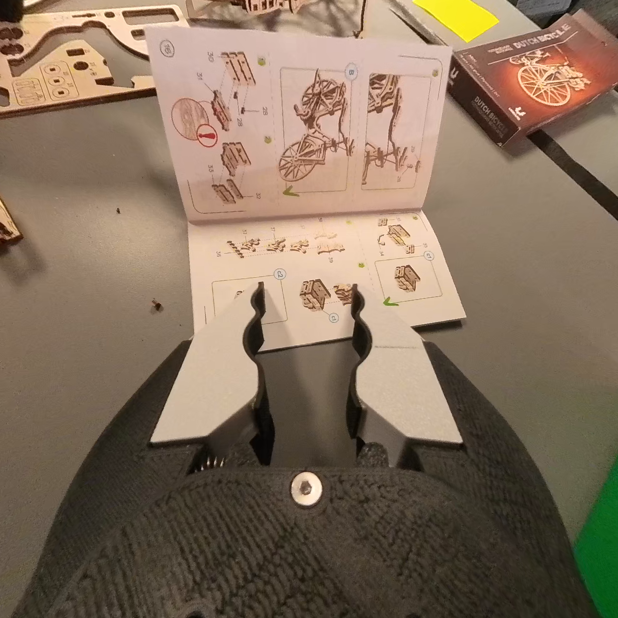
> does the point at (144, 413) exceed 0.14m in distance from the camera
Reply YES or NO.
NO
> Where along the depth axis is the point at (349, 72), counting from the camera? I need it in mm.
138mm
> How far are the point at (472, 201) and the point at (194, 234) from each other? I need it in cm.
20.9cm
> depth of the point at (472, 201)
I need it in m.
0.206m
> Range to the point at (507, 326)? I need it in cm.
17.4cm
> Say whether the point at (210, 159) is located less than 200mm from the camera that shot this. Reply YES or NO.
YES
